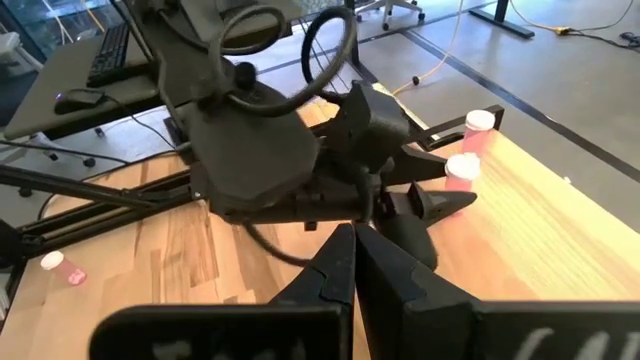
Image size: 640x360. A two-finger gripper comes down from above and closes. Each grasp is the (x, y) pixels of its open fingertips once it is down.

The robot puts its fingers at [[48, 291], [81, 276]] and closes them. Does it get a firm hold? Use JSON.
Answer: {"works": false, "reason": "misses"}

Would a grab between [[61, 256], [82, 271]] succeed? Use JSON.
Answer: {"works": true}

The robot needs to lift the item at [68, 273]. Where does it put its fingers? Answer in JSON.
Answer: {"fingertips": [[50, 282], [79, 256]]}

